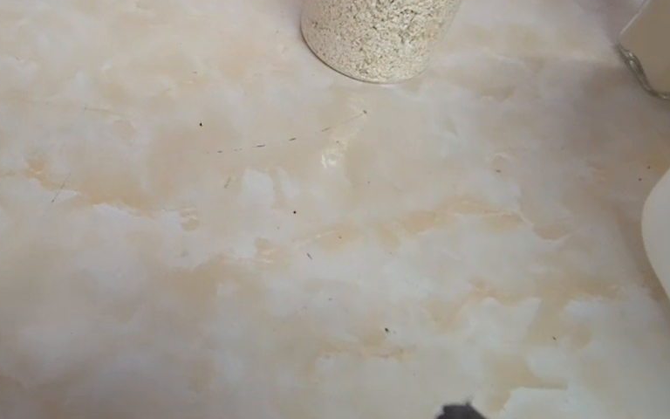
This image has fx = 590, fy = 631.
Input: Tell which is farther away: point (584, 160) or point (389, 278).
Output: As for point (584, 160) and point (389, 278), the farther away is point (584, 160).
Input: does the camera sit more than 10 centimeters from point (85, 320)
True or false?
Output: true
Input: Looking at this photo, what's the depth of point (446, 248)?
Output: Point (446, 248) sits 23.8 centimeters from the camera.
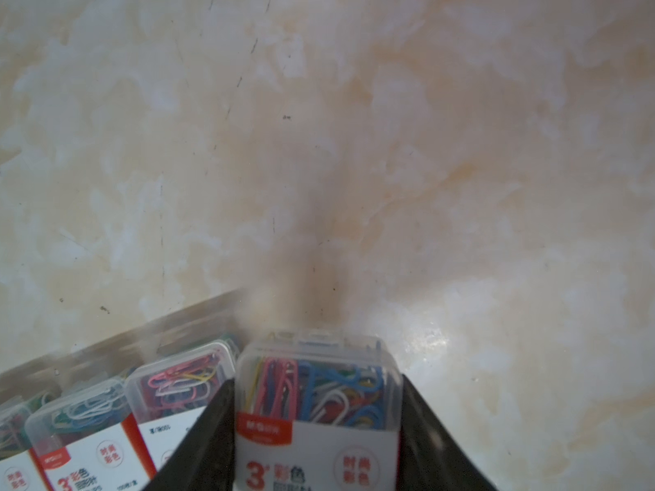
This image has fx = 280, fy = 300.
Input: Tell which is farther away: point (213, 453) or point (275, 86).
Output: As for point (213, 453) and point (275, 86), the farther away is point (275, 86).
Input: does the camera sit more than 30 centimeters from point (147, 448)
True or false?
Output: false
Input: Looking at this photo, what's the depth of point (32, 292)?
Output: Point (32, 292) sits 14.5 centimeters from the camera.
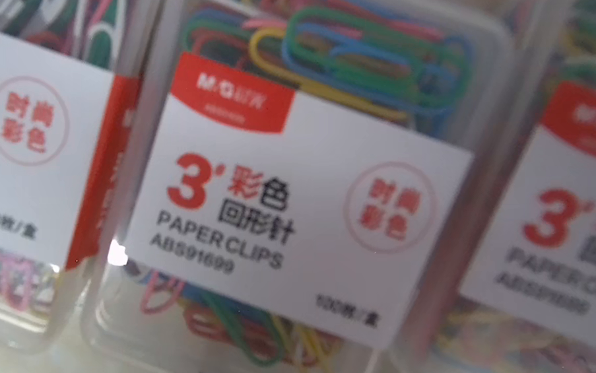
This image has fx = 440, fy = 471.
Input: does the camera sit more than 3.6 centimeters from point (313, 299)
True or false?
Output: true
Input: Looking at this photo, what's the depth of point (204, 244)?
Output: Point (204, 244) sits 7.4 centimeters from the camera.
